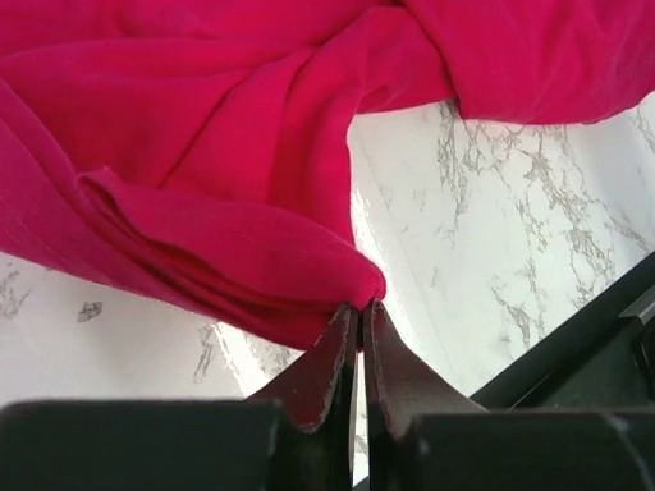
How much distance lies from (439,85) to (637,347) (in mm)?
270

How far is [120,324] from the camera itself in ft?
0.739

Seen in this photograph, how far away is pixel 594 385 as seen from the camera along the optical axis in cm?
36.2

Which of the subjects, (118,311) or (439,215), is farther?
(439,215)

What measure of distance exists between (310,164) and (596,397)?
28.7 cm

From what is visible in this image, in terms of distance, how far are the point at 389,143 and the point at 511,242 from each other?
0.378 feet

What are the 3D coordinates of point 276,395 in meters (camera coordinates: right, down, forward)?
(-0.008, 0.024, 0.082)

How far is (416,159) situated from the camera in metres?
0.316

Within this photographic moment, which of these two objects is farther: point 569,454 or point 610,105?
point 610,105

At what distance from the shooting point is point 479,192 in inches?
13.30

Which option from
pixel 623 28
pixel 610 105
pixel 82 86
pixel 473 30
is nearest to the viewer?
pixel 82 86

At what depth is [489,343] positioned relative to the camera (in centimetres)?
32.2

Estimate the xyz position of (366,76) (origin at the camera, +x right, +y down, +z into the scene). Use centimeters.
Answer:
(2.2, -9.3, 27.5)

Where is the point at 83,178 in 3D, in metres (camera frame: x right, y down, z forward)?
(-0.089, -0.025, 0.190)

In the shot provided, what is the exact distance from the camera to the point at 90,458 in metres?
0.033

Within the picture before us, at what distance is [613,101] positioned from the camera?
0.372 m

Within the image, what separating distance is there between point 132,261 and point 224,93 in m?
0.092

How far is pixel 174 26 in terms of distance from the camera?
241 millimetres

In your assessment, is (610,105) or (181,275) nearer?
(181,275)

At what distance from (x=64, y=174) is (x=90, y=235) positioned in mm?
25

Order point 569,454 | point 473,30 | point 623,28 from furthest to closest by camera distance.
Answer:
point 623,28 > point 473,30 > point 569,454

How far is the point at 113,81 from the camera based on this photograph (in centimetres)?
21.4

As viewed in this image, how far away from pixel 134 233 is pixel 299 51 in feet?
0.437
